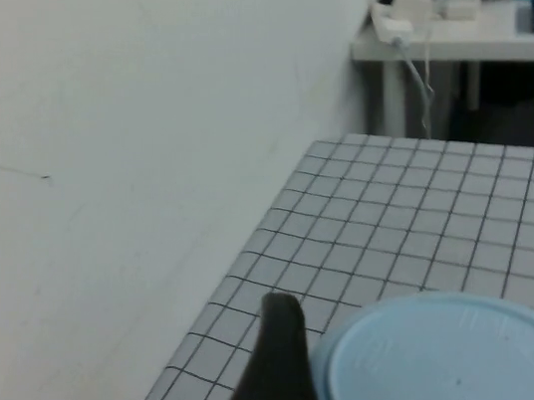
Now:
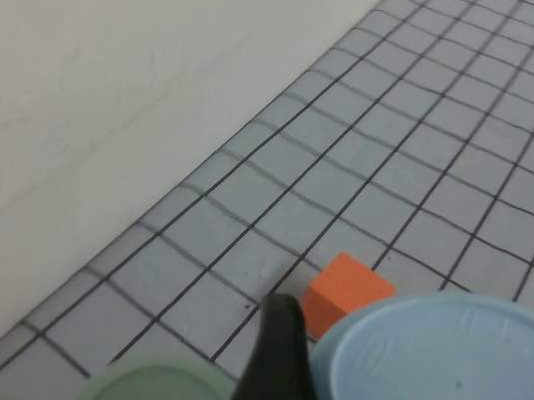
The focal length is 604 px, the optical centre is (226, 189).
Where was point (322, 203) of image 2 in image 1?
hidden
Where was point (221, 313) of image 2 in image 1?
out of view
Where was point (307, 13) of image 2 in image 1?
[216, 229]
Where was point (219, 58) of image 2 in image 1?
[158, 287]
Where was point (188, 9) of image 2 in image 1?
[125, 273]
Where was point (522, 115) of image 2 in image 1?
[394, 246]
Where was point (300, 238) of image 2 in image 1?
hidden
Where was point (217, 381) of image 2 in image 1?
out of view
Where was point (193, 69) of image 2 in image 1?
[142, 302]
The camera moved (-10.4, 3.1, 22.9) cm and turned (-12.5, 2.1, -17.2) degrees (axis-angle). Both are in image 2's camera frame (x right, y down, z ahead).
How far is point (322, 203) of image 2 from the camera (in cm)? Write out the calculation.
Same point in image 1: hidden, so can't triangulate
Depth ≈ 49.8 cm
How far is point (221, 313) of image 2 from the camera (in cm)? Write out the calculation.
Same point in image 1: out of view, so can't triangulate
Depth ≈ 41.5 cm
